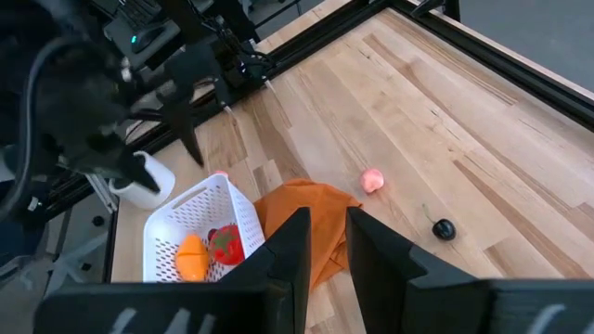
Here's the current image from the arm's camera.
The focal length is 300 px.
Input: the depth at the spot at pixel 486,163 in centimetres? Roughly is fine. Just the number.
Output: 38
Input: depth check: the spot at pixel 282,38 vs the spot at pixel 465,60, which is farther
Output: spot at pixel 282,38
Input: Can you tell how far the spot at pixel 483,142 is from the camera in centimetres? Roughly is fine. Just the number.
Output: 39
